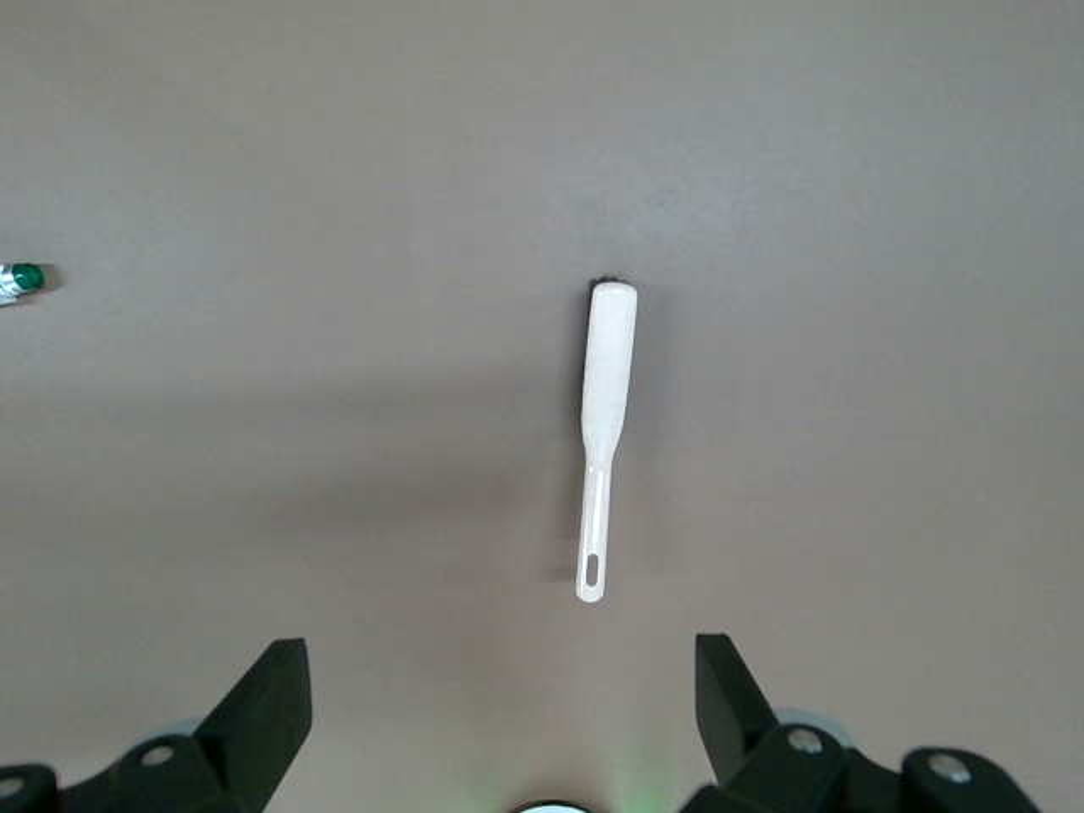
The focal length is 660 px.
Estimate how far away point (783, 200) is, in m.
0.57
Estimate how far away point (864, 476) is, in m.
0.62
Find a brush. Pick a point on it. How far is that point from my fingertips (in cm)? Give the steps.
Where the fingertips would meet: at (503, 647), depth ≈ 16.4 cm
Brush: at (600, 432), depth ≈ 58.1 cm
Forward = object depth - fingertip depth = 58.1 - 16.4 = 41.7 cm
Right of the fingertips ≈ 5.9 cm
Down from the fingertips ≈ -3.9 cm
Straight-line distance = √(forward² + right² + down²) = √(41.7² + 5.9² + (-3.9)²) = 42.3 cm
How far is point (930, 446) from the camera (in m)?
0.61
